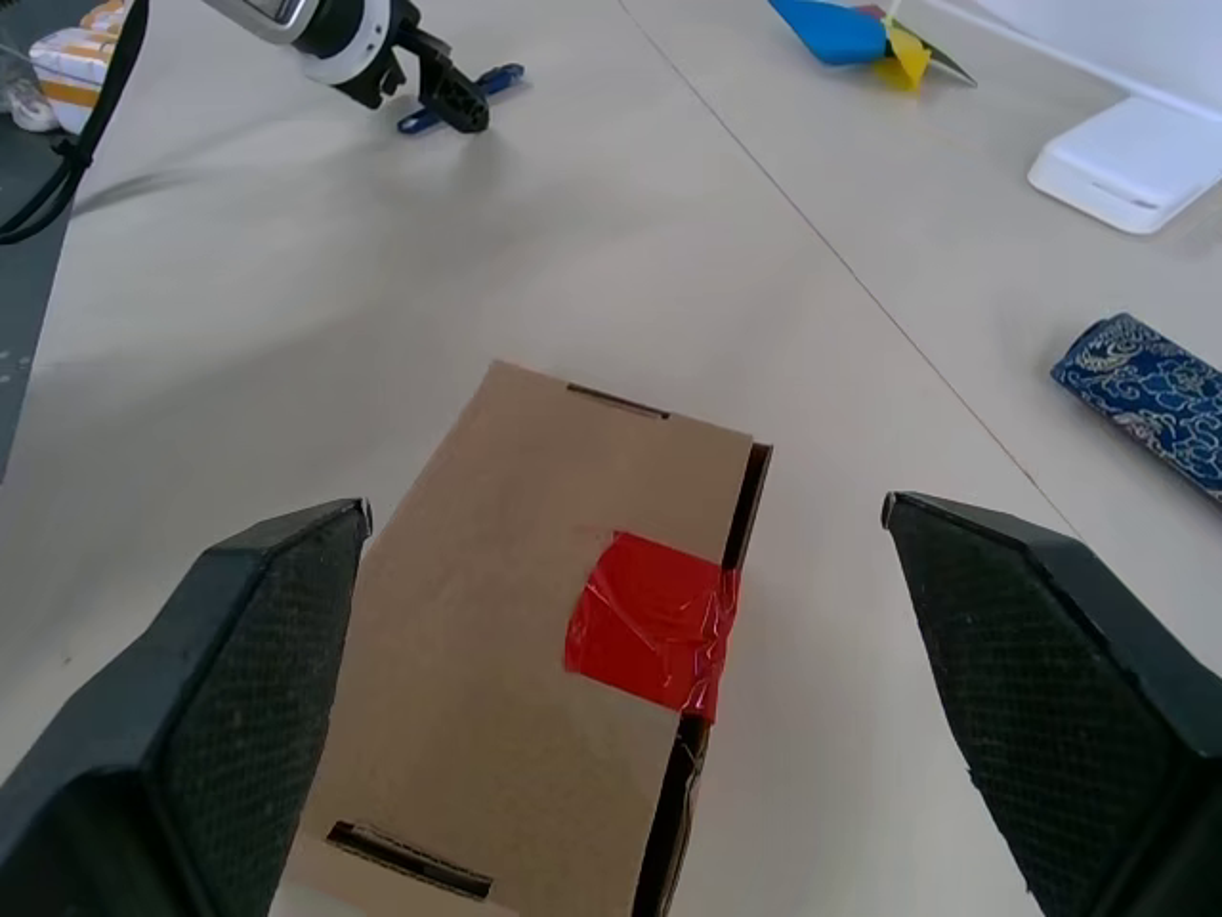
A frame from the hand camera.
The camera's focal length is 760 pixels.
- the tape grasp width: 3.7 cm
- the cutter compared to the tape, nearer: the tape
